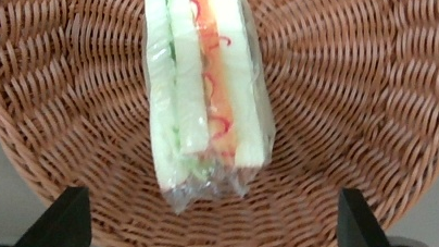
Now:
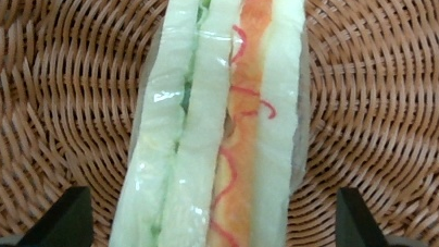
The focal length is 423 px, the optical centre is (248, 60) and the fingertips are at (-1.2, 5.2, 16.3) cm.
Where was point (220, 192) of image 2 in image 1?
[209, 97]
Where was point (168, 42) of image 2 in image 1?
[152, 24]
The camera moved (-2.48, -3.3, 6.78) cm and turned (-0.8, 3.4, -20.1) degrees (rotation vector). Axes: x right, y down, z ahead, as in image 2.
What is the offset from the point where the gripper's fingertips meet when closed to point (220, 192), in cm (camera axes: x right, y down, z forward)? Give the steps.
In image 1: (209, 97)
Lens distortion: small
Corrected for the turn = (209, 97) rotated by (0.8, -3.4, 20.1) degrees = (175, 71)
Shift in y = 71 − 192 = -121 px
Pixels from centre = 71 − 60 = 11 px
Depth = (focal length × move down − pixels from centre × move ahead) / shift = (423 × (-3.3) − 11 × 6.78) / (-121) = (-1395.9 − 74.58) / (-121) = -1470.48 / (-121) = 12.2 cm
Right of the camera = (x − centre x) × depth / focal length = (220 − 248) × 12.2 / 423 = -0.8 cm
Down from the camera = (y − centre y) × depth / focal length = (192 − 60) × 12.2 / 423 = 3.8 cm
From the fingertips = (right, down, depth) − fingertips = (-0.8, 3.8, 12.2) − (-1.2, 5.2, 16.3) = (0.4, -1.4, -4.1) cm
Is that point where the fingertips would close? no
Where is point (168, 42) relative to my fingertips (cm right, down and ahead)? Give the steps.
In image 1: (152, 24)
Lens distortion: small
Corrected for the turn = (152, 24) rotated by (0.8, -3.4, 20.1) degrees = (145, -18)
Shift in y = -18 − 42 = -60 px
Pixels from centre = -18 − 60 = -78 px
Depth = (focal length × move down − pixels from centre × move ahead) / shift = (423 × (-3.3) − (-78) × 6.78) / (-60) = (-1395.9 − (-528.84)) / (-60) = -867.06 / (-60) = 14.5 cm
Right of the camera = (x − centre x) × depth / focal length = (168 − 248) × 14.5 / 423 = -2.7 cm
Down from the camera = (y − centre y) × depth / focal length = (42 − 60) × 14.5 / 423 = -0.6 cm
From the fingertips = (right, down, depth) − fingertips = (-2.7, -0.6, 14.5) − (-1.2, 5.2, 16.3) = (-1.5, -5.8, -1.8) cm
Is that point where the fingertips would close? no
